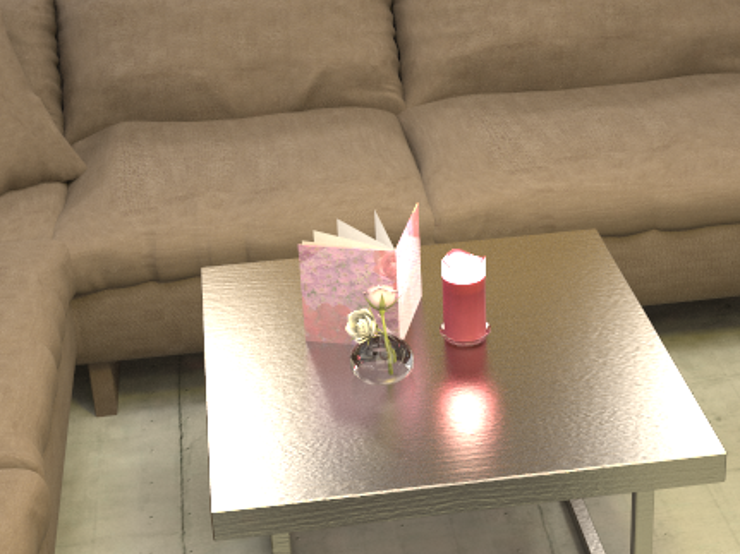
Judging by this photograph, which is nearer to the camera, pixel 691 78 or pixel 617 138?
pixel 617 138

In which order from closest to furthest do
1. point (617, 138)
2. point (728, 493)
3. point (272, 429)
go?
point (272, 429) < point (728, 493) < point (617, 138)

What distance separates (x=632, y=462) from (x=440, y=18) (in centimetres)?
138

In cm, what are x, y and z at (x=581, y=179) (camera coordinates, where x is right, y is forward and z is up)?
(38, 274, 18)

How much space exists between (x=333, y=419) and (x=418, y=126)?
1092mm

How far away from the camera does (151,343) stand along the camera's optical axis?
108 inches

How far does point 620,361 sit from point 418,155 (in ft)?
3.00

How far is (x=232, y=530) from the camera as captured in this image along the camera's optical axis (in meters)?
1.90

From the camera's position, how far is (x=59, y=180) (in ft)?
9.46

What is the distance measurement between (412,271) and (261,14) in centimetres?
95

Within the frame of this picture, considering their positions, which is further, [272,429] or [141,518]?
[141,518]

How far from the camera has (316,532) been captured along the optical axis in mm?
2509

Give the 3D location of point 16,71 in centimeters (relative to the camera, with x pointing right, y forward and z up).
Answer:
(-66, 283, 39)

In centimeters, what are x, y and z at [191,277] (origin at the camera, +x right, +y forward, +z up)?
(-32, 269, 0)

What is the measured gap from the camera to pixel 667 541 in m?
2.44

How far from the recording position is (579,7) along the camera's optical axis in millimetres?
3053

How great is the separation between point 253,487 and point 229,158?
1.11 meters

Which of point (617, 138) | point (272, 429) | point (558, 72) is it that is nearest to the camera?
point (272, 429)

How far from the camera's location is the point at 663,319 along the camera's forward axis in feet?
10.0

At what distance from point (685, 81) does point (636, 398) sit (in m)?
1.24

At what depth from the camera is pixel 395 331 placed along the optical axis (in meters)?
2.20

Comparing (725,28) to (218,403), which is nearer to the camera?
(218,403)

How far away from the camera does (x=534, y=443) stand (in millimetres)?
1981
